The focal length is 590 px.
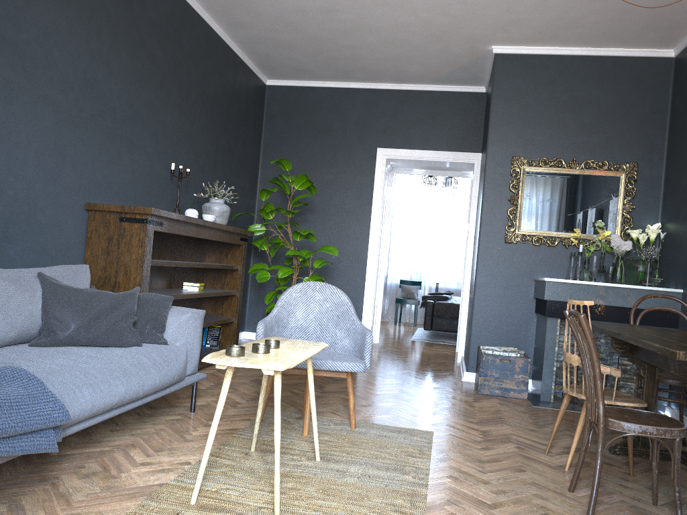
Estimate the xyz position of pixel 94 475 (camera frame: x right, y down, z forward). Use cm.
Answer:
(-99, 82, 236)

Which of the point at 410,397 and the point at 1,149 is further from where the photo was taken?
the point at 410,397

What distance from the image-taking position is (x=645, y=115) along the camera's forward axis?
201 inches

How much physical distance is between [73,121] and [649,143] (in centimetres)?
451

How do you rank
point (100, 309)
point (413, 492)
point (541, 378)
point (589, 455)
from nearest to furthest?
point (413, 492) < point (100, 309) < point (589, 455) < point (541, 378)

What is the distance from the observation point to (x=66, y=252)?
3583 mm

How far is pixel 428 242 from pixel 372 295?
4621mm

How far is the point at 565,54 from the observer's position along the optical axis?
5219mm

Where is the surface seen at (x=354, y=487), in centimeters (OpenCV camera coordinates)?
(5, 91, 245)

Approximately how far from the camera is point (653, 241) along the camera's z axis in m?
4.86

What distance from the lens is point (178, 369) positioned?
3035mm

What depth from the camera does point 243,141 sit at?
250 inches

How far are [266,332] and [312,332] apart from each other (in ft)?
1.11

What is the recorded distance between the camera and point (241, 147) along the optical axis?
6.28 m

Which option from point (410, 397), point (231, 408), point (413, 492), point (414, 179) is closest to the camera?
point (413, 492)

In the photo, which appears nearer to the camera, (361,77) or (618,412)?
(618,412)

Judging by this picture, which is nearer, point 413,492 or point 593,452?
point 413,492

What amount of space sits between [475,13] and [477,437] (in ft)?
10.7

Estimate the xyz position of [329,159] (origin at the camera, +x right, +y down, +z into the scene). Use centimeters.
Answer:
(-16, -121, 674)

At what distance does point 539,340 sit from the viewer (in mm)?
4998

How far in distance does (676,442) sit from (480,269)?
308cm

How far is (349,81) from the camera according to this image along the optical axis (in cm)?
666

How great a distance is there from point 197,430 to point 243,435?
0.80 feet
